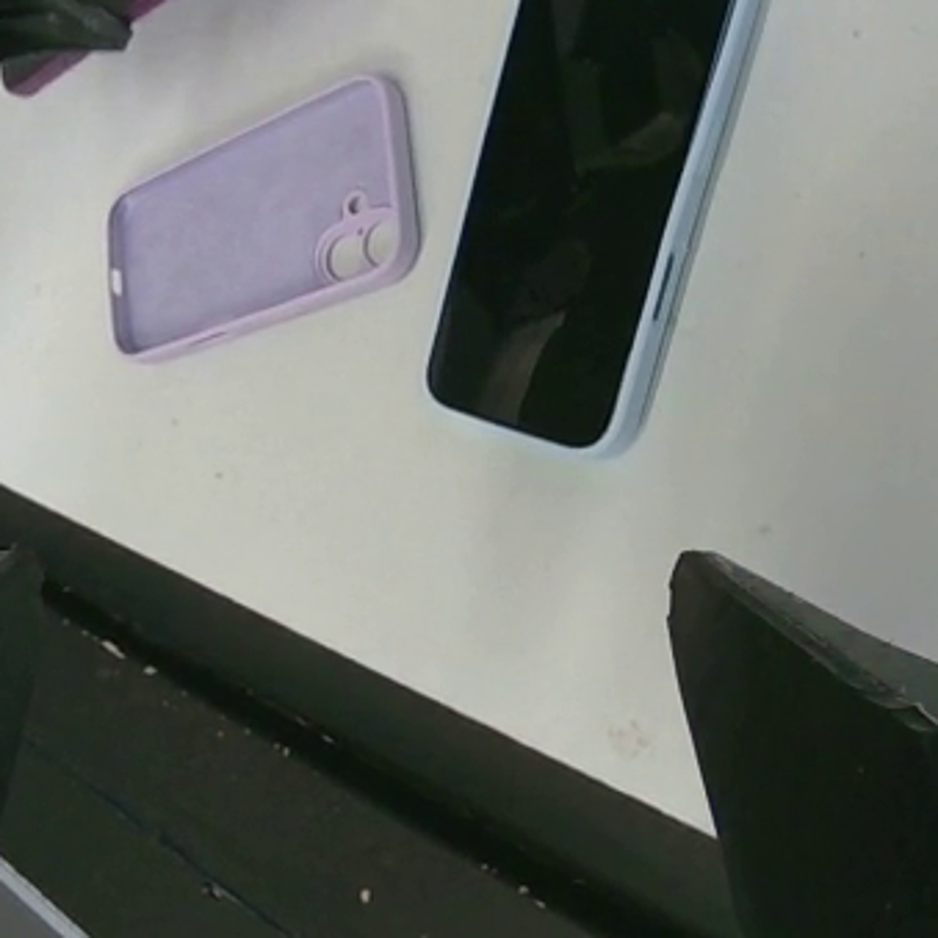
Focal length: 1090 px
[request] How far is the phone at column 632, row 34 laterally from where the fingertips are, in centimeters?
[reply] Right 7.8 cm
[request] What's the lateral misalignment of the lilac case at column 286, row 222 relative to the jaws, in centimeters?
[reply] Left 2.7 cm
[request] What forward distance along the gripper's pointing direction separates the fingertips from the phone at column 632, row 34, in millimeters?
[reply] 202 mm
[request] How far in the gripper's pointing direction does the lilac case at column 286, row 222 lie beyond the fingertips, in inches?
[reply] 9.3 in
